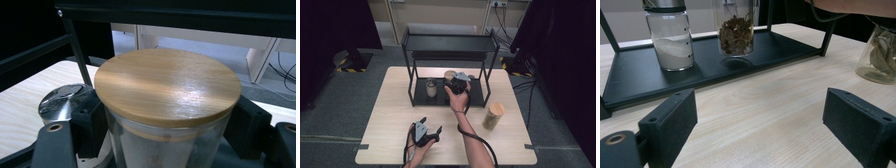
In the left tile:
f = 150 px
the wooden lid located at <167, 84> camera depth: 2.4 inches
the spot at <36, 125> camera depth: 10.7 inches
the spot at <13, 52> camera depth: 33.7 inches
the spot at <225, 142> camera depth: 8.8 inches
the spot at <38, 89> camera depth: 14.0 inches
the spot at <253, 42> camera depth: 48.7 inches
